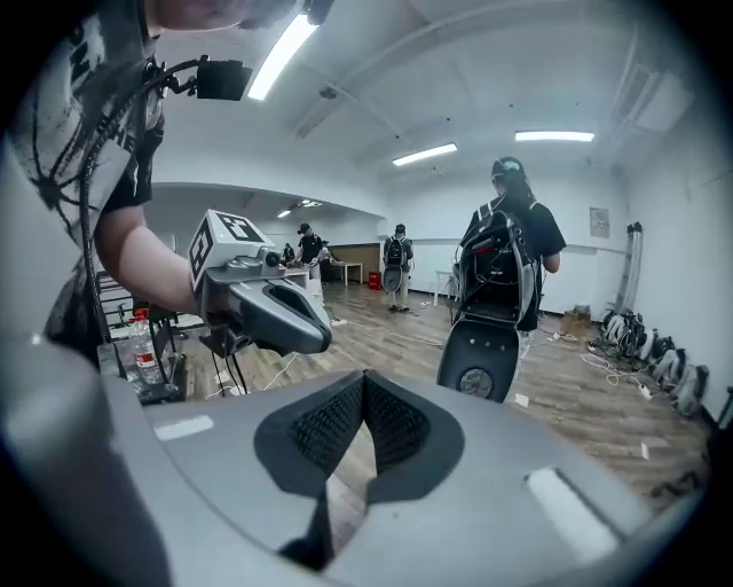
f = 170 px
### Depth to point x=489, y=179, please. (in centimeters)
Around 301.3cm.

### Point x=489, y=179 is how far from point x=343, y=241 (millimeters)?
5063mm or so.

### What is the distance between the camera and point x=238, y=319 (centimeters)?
About 14.9cm from the camera.

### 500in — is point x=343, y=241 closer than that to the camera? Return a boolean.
True

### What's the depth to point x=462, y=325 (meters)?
About 0.743m.

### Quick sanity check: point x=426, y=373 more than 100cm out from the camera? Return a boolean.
True

